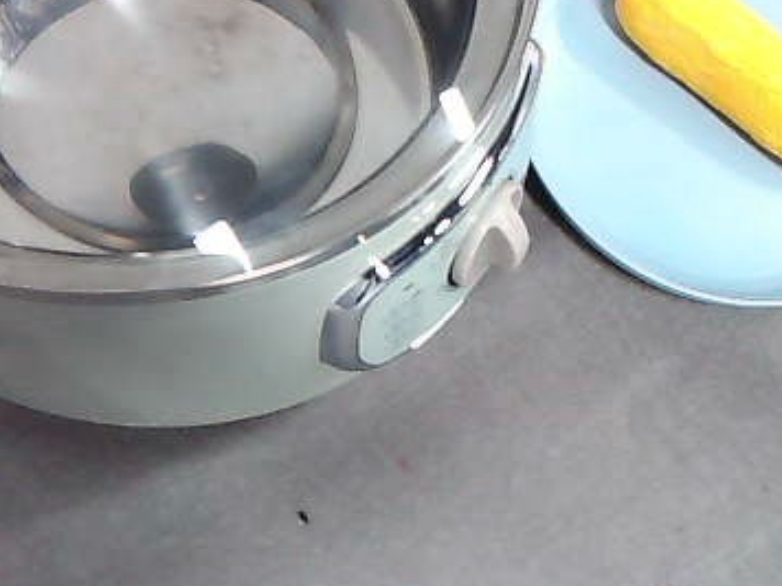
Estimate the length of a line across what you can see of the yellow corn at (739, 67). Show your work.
Real size ≈ 4.2 cm
Edges: (709, 101), (776, 28)
Apparent size = √((776 - 709)² + (101 - 28)²) = 99 px
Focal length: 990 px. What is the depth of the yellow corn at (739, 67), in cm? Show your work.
Depth = focal length · real size / apparent size = 990 · 4.2 / 99 = 42.0 cm
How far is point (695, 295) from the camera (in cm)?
41.9
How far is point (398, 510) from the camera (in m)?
0.387
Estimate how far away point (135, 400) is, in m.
0.318
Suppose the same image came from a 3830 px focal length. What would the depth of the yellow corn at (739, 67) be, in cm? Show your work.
Depth = focal length · real size / apparent size = 3830 · 4.2 / 99 = 162.5 cm
